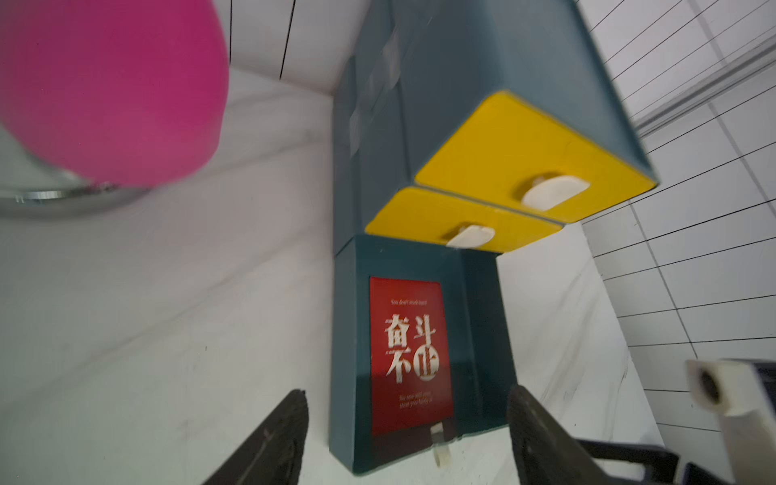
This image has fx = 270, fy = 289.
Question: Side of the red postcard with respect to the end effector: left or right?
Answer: right

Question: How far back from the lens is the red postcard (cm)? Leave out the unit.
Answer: 29.9

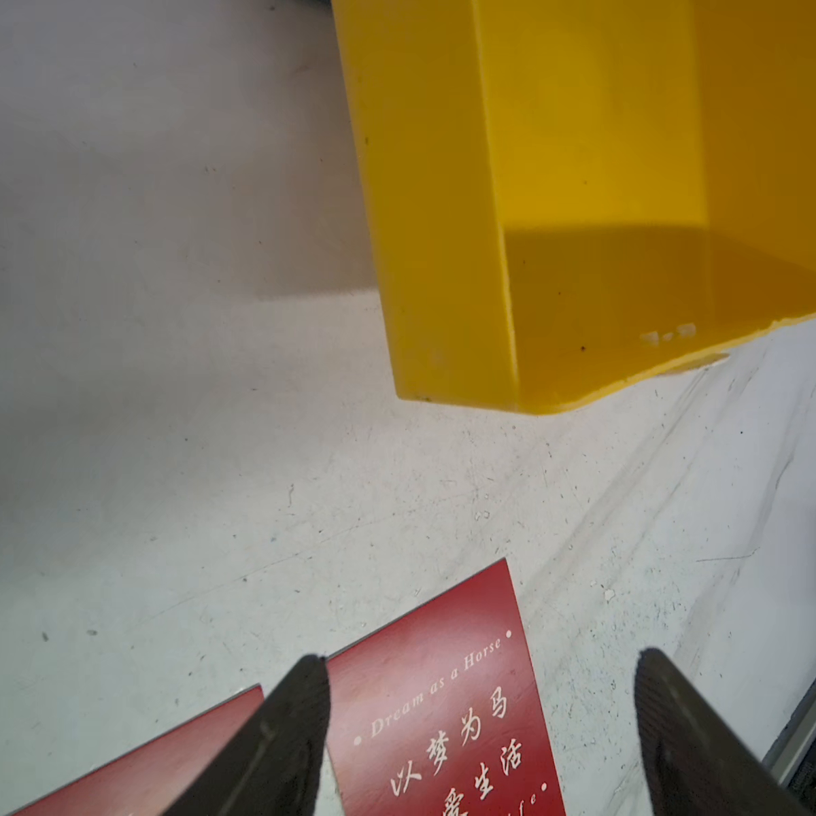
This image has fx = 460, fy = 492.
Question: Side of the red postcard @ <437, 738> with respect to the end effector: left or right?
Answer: left

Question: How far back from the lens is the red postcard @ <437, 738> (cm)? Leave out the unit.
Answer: 19.8

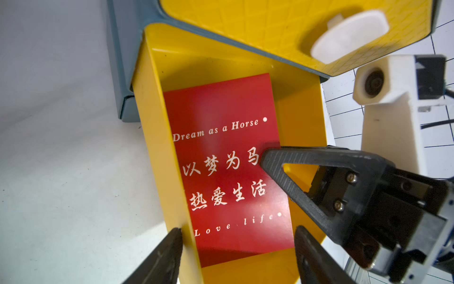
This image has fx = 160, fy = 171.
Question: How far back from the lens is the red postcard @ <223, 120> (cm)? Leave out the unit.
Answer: 12.5

